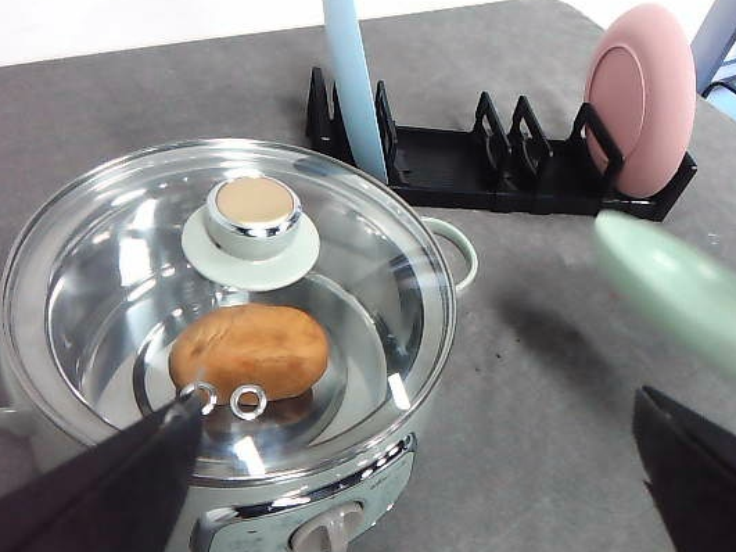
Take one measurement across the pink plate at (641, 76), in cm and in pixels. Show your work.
Actual size ≈ 19.3 cm
Opposite edges: (640, 6), (640, 197)
Apparent size = 197 − 6 = 191 px
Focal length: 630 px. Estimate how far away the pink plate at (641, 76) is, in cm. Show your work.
Distance = focal length × actual size ÷ apparent size = 630 × 19.3 ÷ 191 = 63.7 cm
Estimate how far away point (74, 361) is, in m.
0.34
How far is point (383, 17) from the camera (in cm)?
93.8
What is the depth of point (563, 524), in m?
0.45
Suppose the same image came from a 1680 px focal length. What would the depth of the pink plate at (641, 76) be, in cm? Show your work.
Distance = focal length × actual size ÷ apparent size = 1680 × 19.3 ÷ 191 = 169.8 cm
